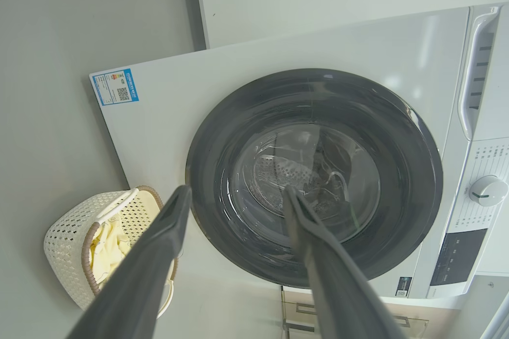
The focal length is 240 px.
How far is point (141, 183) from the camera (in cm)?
57.1
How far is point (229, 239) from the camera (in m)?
0.556
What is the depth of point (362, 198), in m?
0.477
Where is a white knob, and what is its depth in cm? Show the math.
Pixel: (488, 190)
Edge pixels: (478, 203), (496, 177)
Span in pixels = sqrt((496 - 478)^2 + (203 - 177)^2) = 32 px
Actual span: about 5.6 cm
Depth = focal length * actual span / span in pixels = 240 * 5.6 / 32 = 42.0 cm
